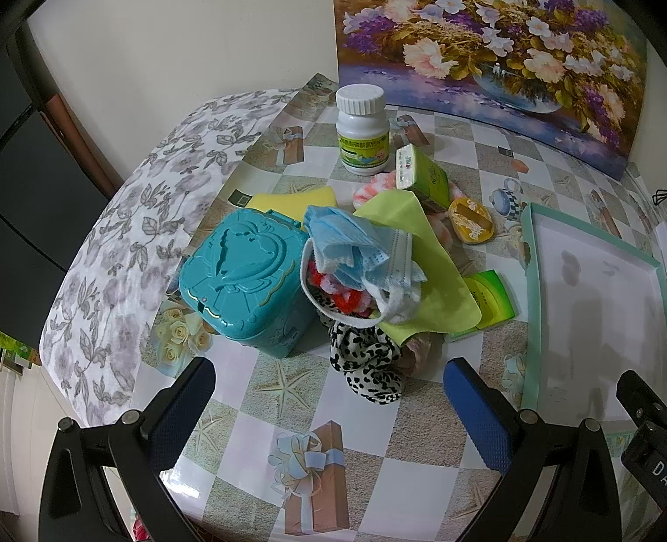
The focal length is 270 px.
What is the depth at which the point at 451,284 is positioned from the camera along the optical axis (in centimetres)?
18.3

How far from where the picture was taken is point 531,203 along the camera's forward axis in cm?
22.5

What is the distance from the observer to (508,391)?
17.3cm

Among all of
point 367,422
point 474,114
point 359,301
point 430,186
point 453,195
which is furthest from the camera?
point 474,114

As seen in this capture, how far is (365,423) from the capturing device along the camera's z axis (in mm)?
179

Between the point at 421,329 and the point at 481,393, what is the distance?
81 millimetres

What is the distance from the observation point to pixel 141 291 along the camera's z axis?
10.42 inches

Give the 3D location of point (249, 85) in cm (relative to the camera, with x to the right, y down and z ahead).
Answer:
(-19.4, -44.3, 50.4)

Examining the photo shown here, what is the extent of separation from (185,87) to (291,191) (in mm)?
588

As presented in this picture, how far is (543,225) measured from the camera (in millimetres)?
239

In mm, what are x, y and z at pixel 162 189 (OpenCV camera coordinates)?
(-278, -137, 361)

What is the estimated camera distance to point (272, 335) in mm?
162

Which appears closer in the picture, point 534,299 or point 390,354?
point 390,354

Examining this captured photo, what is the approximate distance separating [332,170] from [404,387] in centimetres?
25.8

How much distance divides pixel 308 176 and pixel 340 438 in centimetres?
28.4

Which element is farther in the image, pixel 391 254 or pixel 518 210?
pixel 518 210

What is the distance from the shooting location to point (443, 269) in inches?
7.41

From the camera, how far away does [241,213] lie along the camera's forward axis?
0.597ft

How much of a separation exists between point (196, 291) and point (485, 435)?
6.55 inches

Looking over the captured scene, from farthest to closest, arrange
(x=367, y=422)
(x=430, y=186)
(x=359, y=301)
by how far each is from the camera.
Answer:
(x=430, y=186) → (x=367, y=422) → (x=359, y=301)

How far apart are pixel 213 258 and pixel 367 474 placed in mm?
190

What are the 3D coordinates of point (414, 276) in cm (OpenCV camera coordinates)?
(4.4, 0.3, 14.2)

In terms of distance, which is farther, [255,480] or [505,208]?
[505,208]
